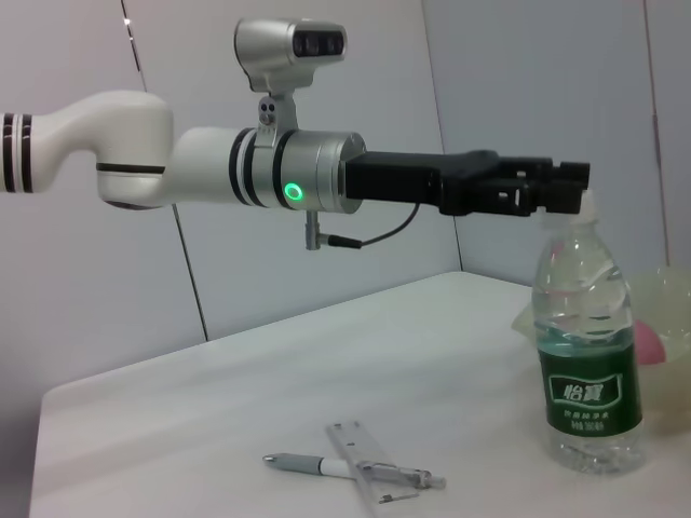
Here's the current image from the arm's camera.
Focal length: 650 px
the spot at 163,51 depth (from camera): 811 millimetres
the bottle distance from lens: 404 millimetres
